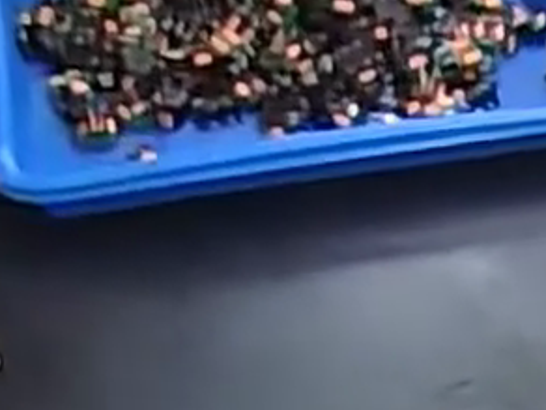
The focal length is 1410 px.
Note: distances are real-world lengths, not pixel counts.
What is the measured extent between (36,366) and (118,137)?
6.20 inches

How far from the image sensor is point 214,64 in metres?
0.76

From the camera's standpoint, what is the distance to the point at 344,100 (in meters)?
0.74

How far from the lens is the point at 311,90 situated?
745 mm

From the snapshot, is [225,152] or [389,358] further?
[225,152]

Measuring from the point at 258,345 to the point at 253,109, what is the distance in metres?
0.18

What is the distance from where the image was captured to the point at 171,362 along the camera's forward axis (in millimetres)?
607

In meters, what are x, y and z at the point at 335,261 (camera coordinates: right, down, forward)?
(0.030, 0.027, 0.673)

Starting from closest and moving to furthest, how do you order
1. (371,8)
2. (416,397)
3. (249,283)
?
(416,397), (249,283), (371,8)

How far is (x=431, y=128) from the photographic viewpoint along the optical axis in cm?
70.4

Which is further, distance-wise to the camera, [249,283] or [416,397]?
[249,283]

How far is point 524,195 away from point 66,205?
22.8 cm

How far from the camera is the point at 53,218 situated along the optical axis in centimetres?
70.4

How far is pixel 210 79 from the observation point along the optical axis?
0.76 metres

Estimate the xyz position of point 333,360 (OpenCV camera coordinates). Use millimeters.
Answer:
(26, 67, 601)

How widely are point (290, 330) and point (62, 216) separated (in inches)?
5.85

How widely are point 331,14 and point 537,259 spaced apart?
0.21 metres

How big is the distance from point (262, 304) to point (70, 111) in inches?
7.07

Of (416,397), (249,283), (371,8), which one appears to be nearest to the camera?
(416,397)

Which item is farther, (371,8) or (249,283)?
(371,8)

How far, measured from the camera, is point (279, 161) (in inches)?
27.41

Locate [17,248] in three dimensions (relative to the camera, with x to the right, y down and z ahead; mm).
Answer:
(-124, 21, 698)

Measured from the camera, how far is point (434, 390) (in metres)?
0.59
